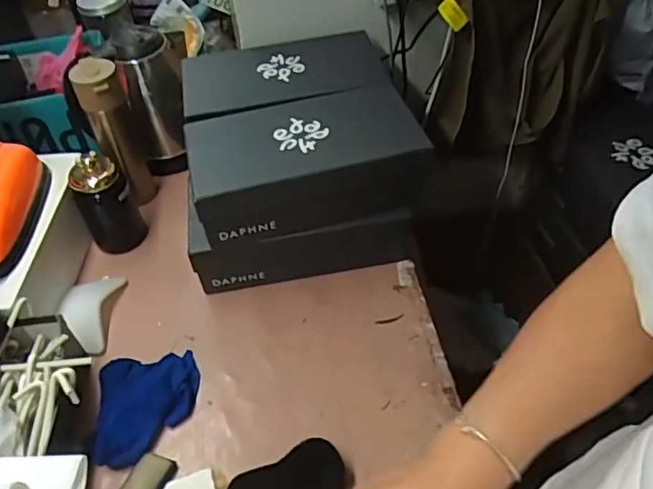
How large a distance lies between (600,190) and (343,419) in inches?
29.11

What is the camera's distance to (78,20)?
103.4 cm

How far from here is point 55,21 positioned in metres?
1.032

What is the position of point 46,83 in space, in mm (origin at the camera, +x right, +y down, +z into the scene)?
(-529, -305, 1042)

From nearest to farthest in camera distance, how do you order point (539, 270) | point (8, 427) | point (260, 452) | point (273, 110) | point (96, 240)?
point (8, 427)
point (260, 452)
point (273, 110)
point (96, 240)
point (539, 270)

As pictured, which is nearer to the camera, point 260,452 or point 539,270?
point 260,452

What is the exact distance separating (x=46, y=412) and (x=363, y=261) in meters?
0.441

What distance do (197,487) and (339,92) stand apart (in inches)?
21.04

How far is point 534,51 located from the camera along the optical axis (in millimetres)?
948

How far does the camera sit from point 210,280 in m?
0.761

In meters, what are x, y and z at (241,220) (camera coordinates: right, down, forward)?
(-0.105, -0.030, 0.687)

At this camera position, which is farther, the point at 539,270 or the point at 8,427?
the point at 539,270

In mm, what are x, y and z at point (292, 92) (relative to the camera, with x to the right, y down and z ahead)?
(-48, -212, 776)

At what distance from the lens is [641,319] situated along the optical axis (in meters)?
0.344

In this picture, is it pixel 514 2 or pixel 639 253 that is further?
pixel 514 2

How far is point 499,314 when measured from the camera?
1.330m

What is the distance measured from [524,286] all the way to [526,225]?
0.589 feet

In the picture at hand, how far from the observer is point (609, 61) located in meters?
1.011

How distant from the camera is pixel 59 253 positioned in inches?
31.67

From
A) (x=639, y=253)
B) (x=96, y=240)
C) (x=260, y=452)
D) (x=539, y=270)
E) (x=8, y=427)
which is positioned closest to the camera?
(x=639, y=253)

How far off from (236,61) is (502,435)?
2.103 feet

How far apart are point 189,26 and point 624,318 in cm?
92.2

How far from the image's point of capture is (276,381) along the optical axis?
0.695 m
